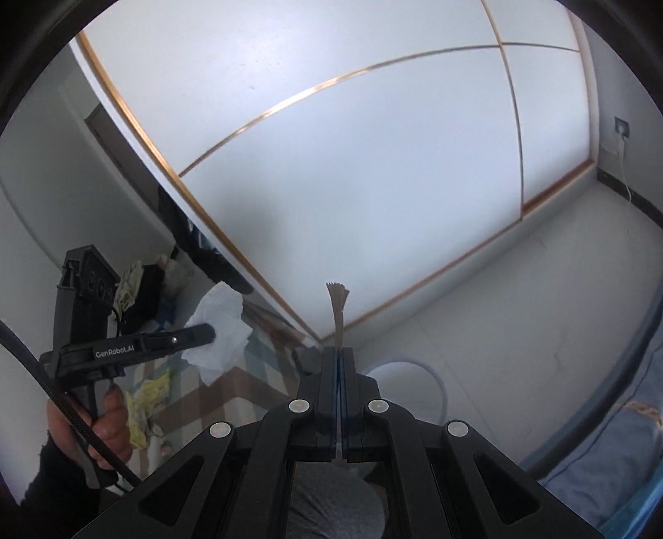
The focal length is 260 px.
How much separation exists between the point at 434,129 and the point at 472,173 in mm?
170

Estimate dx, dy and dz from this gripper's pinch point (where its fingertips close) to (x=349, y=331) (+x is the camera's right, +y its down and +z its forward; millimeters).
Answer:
(33, 89, 609)

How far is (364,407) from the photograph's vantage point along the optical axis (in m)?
0.08

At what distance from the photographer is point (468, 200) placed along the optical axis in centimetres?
58.0

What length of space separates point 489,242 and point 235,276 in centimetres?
78.4

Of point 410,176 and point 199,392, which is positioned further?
point 410,176

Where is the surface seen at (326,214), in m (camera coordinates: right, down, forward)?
(-0.022, -0.148, 0.494)

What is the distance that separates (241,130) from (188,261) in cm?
219.7

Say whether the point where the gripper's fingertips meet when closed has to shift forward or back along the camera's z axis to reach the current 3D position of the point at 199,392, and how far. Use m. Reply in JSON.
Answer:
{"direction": "forward", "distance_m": 0.258}

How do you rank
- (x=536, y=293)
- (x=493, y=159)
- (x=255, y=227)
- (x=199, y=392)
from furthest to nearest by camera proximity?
(x=536, y=293)
(x=493, y=159)
(x=255, y=227)
(x=199, y=392)

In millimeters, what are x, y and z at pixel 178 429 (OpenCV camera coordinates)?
(-294, 260, 351)

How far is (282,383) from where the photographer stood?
511 mm

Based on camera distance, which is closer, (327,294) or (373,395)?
(373,395)

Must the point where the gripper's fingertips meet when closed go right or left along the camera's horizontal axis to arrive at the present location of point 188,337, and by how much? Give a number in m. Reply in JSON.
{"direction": "left", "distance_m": 0.133}

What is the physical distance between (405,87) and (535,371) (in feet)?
2.43

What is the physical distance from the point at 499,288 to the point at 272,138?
2.522 ft

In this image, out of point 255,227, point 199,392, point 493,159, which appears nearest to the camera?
point 199,392

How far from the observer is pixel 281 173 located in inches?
16.34

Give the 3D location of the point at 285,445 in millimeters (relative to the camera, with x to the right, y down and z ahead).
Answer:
(-15, 44, 61)

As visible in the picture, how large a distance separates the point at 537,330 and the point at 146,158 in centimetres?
100.5

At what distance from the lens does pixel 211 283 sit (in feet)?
5.22

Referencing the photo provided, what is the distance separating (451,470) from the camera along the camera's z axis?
0.173 feet

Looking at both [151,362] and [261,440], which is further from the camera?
[151,362]

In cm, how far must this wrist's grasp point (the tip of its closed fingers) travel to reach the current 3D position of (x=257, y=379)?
35.2

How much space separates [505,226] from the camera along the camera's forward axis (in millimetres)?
690

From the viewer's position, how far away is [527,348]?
0.56 metres

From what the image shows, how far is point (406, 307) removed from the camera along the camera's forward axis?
0.76m
